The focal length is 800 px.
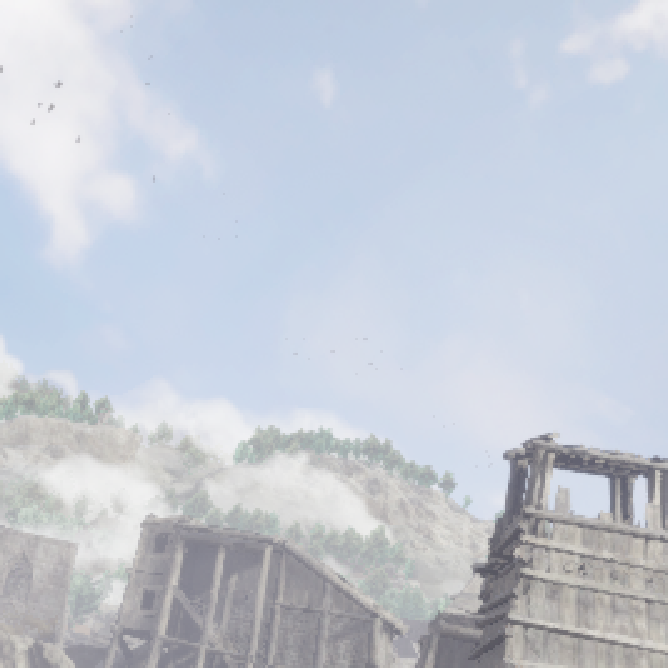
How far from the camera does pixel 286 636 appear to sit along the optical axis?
120ft

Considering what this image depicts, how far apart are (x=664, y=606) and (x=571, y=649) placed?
2212 millimetres

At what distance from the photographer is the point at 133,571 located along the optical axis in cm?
3733

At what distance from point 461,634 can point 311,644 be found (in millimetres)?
10723

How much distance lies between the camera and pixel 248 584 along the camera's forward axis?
38.1m

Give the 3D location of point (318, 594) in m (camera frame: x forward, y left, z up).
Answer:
(37.18, 0.83, -12.75)

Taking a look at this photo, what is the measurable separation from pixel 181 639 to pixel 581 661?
24976mm

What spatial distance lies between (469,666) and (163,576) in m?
16.1

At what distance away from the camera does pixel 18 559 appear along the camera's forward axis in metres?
46.3

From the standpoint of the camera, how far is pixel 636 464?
64.3ft

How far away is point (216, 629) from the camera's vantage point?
36.2 m

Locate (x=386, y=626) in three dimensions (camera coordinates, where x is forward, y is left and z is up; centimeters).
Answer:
(3795, -236, -1446)

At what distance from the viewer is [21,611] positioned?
44.9 meters

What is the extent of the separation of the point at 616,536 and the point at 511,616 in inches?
122

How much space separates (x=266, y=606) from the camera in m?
37.4

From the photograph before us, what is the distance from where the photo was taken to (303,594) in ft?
122

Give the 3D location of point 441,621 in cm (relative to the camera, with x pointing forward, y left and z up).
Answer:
(2851, -367, -1056)
